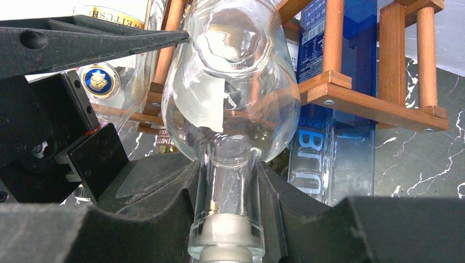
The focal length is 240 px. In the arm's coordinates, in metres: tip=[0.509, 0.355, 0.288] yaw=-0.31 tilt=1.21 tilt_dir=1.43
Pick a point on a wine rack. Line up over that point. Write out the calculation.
Wine rack: pixel (373, 107)
Where the gripper would land: (229, 164)
Gap right in the picture ≈ 0.091 m
Gap up in the picture ≈ 0.041 m
Picture right, in the arm's axes = (cos(yaw), sin(yaw)) = (cos(-0.31), sin(-0.31)) = (0.952, -0.305)
Picture up, in the arm's axes = (-sin(yaw), cos(yaw)) = (0.305, 0.952)
Move = gap right × picture right + gap up × picture up = 0.091 × (0.952, -0.305) + 0.041 × (0.305, 0.952) = (0.099, 0.011) m
Target = tip + move = (0.509, 0.355) + (0.099, 0.011) = (0.608, 0.366) m
Length of the move = √(0.099² + 0.011²) = 0.100 m
Lined up before moving (within 0.02 m)? 0.100 ≥ 0.02, so no
